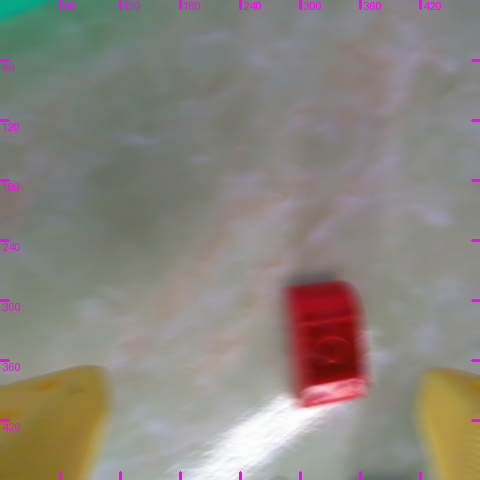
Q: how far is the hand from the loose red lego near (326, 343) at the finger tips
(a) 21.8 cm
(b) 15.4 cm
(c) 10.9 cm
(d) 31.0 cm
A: (c) 10.9 cm
